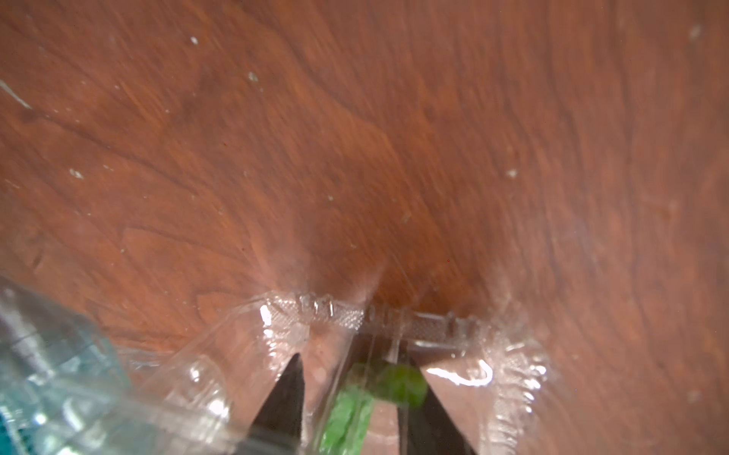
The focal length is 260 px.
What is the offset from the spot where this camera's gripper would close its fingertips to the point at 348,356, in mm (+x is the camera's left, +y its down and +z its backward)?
(4, -5, -1)

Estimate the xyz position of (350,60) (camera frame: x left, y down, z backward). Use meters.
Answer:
(0.002, -0.039, -0.064)

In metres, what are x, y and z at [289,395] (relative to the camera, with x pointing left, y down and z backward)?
(0.019, 0.046, -0.074)

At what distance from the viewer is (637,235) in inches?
2.47

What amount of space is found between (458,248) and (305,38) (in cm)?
6.6

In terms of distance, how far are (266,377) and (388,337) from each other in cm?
6.1

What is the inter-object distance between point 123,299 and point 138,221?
4.7 cm

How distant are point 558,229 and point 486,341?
39mm

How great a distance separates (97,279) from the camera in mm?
121

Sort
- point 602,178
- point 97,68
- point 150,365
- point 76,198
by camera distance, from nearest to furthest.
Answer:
point 602,178, point 97,68, point 76,198, point 150,365

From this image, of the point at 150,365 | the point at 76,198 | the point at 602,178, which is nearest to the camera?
the point at 602,178

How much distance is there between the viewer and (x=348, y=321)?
9.4 centimetres

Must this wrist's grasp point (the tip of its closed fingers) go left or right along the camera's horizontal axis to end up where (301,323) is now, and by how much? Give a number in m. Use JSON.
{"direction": "left", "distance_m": 0.022}

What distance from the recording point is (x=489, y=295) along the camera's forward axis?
7.8 centimetres

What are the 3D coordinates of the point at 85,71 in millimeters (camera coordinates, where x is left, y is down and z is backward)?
(88, -47, -82)

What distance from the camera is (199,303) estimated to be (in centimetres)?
11.0

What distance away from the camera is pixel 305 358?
10.4 cm

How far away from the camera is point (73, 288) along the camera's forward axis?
0.128 metres

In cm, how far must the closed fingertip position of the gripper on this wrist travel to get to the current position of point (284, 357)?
3.3

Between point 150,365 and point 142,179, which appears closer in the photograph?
point 142,179

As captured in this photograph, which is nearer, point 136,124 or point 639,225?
point 639,225

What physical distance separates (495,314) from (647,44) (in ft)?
0.221

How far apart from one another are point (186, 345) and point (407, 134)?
0.434ft

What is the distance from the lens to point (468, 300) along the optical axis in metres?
0.080

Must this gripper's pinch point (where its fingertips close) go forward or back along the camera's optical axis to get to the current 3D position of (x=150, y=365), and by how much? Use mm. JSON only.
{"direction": "forward", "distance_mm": 35}

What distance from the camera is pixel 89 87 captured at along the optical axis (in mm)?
84

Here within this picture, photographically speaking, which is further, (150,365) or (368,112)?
(150,365)
